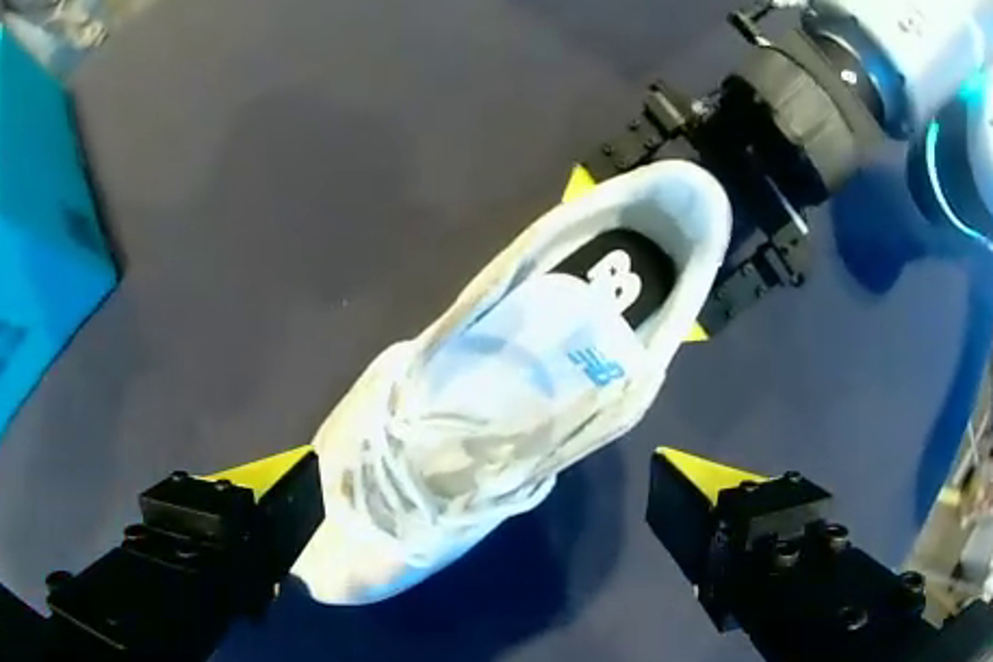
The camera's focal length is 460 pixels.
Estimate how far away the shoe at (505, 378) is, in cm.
17.5
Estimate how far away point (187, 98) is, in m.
0.317
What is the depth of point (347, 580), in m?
0.175
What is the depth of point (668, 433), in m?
0.263
